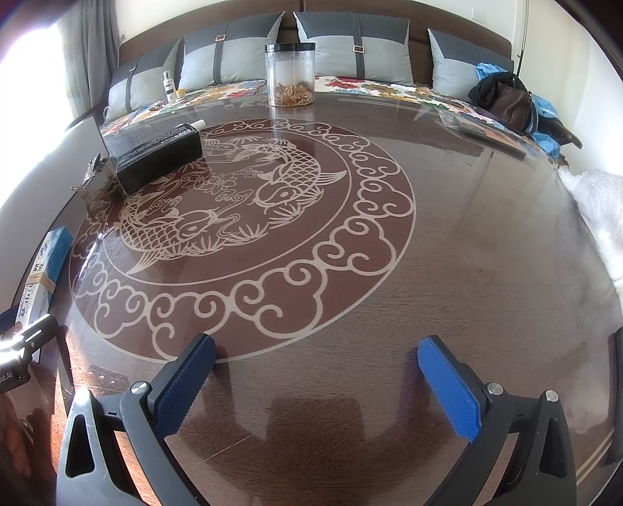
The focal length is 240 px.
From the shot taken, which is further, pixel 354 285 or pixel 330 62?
pixel 330 62

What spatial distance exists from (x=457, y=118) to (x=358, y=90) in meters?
0.497

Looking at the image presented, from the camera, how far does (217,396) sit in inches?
3.82

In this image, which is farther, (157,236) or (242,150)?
(242,150)

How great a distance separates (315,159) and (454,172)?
15.3 centimetres

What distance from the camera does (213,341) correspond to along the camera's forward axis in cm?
10.8

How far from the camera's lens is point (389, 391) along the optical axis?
9.9 centimetres

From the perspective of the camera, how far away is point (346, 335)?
0.385 feet

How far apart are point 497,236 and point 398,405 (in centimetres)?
16.3

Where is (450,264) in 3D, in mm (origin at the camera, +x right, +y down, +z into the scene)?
(91, -2, 143)

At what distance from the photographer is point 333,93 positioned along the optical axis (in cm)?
40.2

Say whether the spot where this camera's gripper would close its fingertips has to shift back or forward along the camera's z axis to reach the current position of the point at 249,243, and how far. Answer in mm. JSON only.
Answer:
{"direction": "forward", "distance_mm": 24}

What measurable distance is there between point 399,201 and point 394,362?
0.416ft

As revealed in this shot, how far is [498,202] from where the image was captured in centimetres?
19.1

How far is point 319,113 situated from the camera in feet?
1.016

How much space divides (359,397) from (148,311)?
0.430 ft

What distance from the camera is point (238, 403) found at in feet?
0.314

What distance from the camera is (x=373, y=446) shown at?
84mm

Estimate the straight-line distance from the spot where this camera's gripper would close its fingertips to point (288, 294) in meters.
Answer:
0.027

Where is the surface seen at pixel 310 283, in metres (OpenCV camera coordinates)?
(-0.003, 0.010, 0.135)

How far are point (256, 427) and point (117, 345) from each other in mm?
103

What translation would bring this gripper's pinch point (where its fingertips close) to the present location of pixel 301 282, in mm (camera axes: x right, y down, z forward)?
(-9, -28, 7)

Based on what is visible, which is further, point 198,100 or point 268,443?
point 198,100

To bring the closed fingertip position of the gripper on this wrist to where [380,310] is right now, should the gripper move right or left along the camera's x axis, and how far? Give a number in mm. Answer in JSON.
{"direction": "right", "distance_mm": 34}

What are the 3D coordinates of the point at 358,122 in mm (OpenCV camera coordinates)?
(60, -203, 288)

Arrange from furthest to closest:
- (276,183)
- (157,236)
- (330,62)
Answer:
(330,62), (276,183), (157,236)

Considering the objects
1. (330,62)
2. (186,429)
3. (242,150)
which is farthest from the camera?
(330,62)
